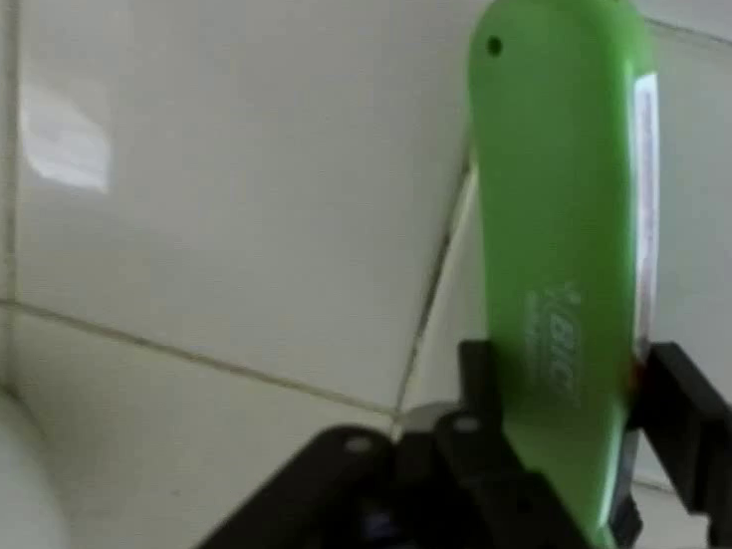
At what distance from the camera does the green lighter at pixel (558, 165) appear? 13.9 cm
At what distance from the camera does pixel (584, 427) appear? 15.3 cm
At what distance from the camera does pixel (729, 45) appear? 15.1 cm
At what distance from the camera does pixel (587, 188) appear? 13.7 cm
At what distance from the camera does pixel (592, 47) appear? 12.8 cm
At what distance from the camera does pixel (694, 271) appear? 17.1 cm
